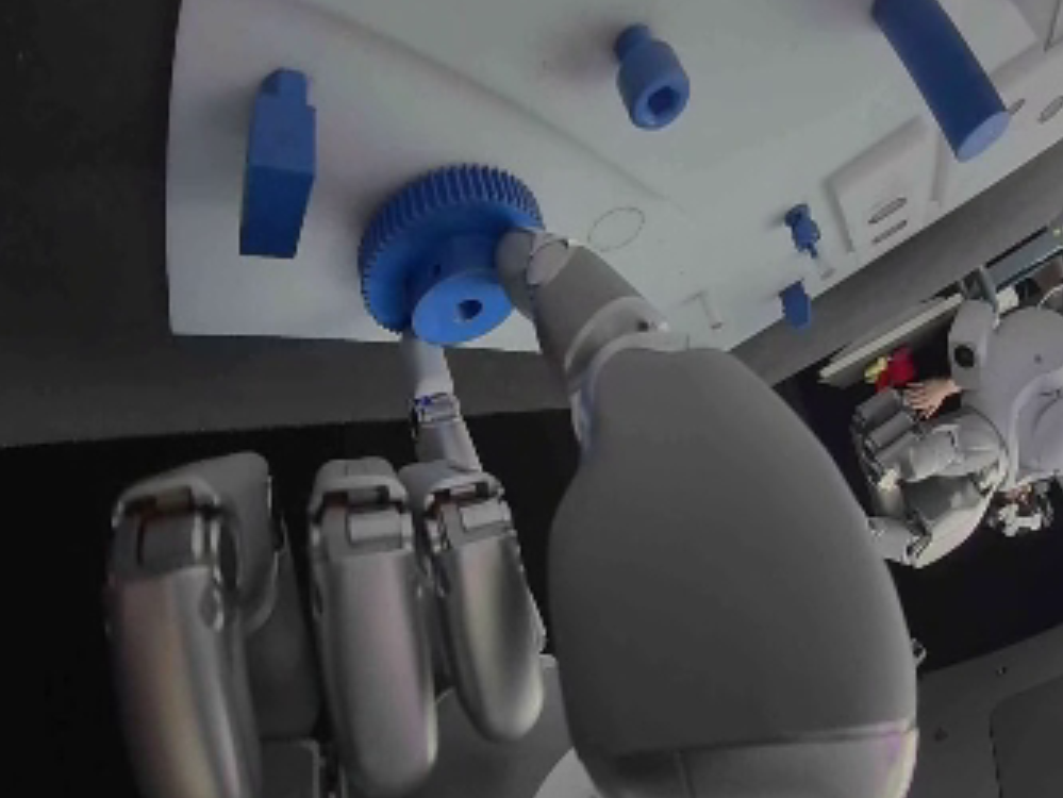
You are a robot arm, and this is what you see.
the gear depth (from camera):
11.9 cm
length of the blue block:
3.2 cm
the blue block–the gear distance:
6.2 cm
